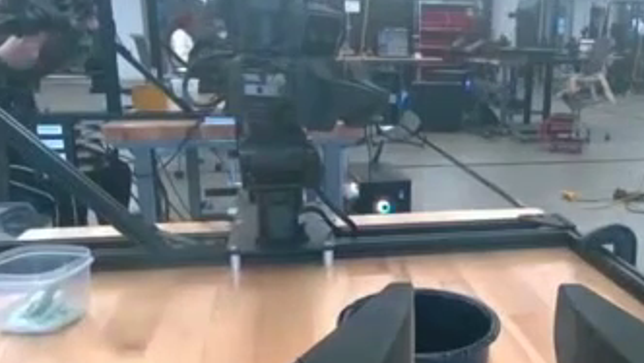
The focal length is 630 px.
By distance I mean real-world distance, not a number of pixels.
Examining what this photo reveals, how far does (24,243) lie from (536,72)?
501.2 centimetres

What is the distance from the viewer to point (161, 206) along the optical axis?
221.3cm

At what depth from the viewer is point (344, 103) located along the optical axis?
23.01 inches

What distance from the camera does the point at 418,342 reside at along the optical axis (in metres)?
0.432

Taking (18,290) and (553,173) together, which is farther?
(553,173)

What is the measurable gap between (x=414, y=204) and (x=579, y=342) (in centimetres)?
356.0

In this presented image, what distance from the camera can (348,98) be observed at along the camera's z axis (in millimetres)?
583

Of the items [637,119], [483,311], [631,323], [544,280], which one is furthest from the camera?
[637,119]

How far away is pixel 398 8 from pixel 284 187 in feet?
15.203

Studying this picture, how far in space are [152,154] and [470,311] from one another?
178.7cm

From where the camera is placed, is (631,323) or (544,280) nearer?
(631,323)

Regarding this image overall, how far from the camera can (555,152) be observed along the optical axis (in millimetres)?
5169

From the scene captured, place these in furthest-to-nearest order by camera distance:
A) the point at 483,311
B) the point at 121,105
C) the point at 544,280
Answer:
the point at 121,105
the point at 544,280
the point at 483,311

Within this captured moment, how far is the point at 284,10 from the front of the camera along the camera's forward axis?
0.647 metres

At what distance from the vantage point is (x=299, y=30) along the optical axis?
637 millimetres

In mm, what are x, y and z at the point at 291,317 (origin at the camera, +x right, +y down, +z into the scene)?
(-27, 131, 612)

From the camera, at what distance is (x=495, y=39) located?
5197mm

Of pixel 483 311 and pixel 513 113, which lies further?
pixel 513 113

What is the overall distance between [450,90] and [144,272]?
4829mm

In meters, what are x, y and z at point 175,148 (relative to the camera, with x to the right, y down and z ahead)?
(-0.435, -0.097, 2.036)

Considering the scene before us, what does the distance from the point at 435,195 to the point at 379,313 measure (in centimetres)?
382.7

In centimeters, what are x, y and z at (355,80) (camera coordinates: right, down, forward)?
(3.4, -9.3, 59.6)

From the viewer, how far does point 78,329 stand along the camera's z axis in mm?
606
